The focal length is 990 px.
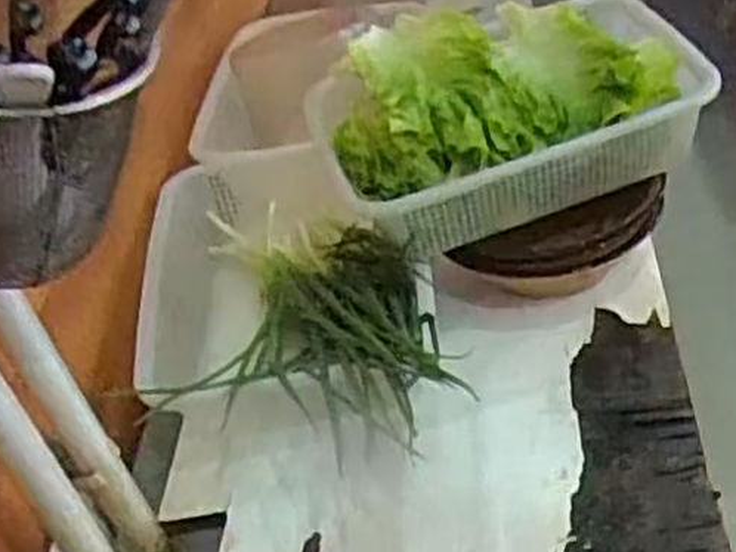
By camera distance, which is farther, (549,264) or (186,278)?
(186,278)

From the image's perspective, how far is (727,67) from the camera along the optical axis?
6.911 ft

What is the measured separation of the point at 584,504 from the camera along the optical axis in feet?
2.13

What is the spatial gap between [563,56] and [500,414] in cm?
29.0

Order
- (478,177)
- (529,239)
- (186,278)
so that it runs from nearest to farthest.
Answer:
1. (478,177)
2. (529,239)
3. (186,278)

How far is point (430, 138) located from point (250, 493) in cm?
28.8

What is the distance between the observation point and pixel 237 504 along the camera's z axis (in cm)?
72.5

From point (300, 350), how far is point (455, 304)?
0.13m

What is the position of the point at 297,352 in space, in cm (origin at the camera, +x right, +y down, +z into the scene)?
(-5.3, 6.2, 81.5)

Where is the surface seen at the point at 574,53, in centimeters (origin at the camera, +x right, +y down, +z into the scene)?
(16.2, -17.3, 78.3)

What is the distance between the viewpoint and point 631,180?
30.30 inches

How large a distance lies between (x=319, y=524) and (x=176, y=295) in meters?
0.29

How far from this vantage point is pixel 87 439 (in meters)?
0.67

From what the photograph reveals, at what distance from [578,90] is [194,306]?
0.38 m

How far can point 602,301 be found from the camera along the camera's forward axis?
0.81 meters

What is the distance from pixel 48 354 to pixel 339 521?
210 millimetres

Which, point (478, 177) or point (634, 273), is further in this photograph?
point (634, 273)

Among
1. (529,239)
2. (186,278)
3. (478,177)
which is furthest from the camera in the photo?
(186,278)

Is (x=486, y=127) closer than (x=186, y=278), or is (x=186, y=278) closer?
(x=486, y=127)

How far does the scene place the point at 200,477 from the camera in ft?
2.46

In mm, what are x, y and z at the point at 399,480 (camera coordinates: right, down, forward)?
(23, 143, 691)

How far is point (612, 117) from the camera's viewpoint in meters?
0.72

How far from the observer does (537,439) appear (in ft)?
2.30
